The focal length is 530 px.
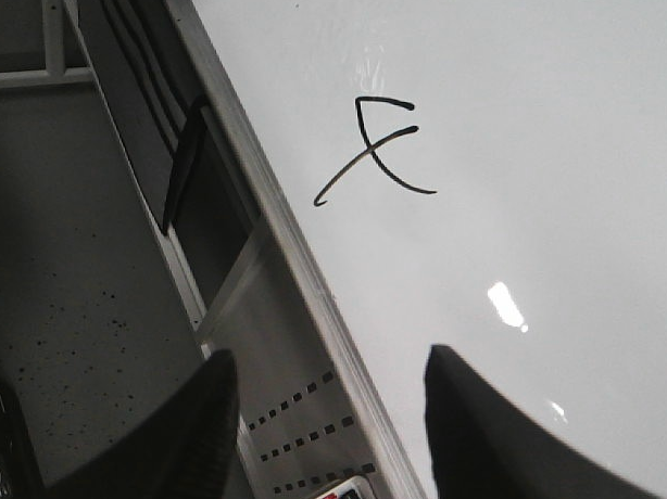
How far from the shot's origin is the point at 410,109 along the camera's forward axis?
331 mm

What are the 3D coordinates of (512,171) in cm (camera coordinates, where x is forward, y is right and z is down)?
(30.4, 10.2, -4.5)

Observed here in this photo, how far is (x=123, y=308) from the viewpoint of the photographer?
3.740 ft

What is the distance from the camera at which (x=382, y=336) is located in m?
0.326

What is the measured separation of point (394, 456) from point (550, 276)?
13.7 centimetres

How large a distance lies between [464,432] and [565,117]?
0.833 feet

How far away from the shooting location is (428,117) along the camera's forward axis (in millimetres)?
326

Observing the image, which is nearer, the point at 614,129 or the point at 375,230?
the point at 614,129

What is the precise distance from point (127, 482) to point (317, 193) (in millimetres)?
293

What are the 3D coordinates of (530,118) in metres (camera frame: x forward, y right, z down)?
(0.302, 0.112, -0.074)

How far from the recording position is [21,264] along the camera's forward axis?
1.104 meters

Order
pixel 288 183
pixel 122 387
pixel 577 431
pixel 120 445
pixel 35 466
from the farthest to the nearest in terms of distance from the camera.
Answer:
pixel 122 387 > pixel 35 466 > pixel 288 183 > pixel 577 431 > pixel 120 445

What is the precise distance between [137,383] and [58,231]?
1.233ft

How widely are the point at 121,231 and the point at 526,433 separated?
4.076ft

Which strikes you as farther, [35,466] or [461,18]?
[35,466]

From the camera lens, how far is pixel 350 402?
326 mm

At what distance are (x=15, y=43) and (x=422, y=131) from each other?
1.157 metres

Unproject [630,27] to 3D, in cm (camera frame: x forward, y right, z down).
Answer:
(28.4, 15.9, -11.9)

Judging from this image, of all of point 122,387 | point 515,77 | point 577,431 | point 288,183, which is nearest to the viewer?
point 577,431

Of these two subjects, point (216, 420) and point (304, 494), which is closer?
point (216, 420)

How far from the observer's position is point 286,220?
358mm

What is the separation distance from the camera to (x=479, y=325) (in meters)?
0.305

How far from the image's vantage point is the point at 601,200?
28.5 centimetres
